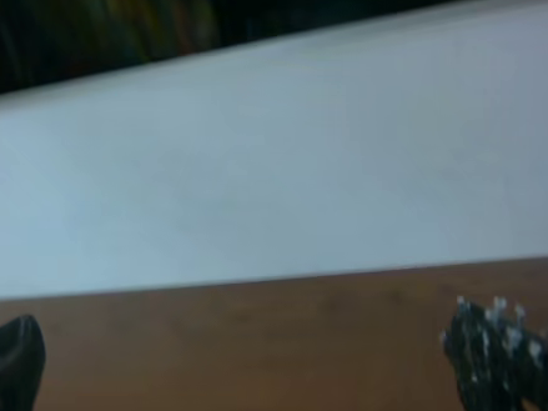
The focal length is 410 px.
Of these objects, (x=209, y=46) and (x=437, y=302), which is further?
(x=209, y=46)

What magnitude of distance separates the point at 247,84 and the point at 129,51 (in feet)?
0.77

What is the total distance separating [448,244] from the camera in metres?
0.66

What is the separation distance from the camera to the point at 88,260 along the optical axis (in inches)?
28.26

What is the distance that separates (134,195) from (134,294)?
6.99 inches

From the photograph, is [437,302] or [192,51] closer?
[437,302]

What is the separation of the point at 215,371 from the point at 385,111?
0.43 m

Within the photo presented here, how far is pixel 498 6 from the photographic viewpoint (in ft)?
1.84

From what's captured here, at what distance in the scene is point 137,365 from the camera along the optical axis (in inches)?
20.65

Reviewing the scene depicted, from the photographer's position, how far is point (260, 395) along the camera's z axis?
0.45m

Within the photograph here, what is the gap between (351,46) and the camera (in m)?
0.58

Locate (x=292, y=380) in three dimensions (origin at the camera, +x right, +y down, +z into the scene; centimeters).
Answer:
(2.0, 20.0, 46.9)

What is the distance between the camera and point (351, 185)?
64.1 cm

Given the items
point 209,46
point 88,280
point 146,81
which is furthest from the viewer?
point 88,280

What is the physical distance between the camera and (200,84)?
1.991 ft

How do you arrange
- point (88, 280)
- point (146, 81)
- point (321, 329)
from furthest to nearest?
1. point (88, 280)
2. point (146, 81)
3. point (321, 329)

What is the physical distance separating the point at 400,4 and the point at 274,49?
0.20 meters

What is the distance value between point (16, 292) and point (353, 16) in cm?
78.8

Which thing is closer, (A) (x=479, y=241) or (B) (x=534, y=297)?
(B) (x=534, y=297)

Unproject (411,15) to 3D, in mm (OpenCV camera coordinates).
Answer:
(191, -267, 584)

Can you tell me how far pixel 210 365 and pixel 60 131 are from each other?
44.9 centimetres

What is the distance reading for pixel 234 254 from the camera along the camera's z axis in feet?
2.27

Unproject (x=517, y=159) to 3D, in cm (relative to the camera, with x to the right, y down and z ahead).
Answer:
(34.6, -6.6, 61.3)
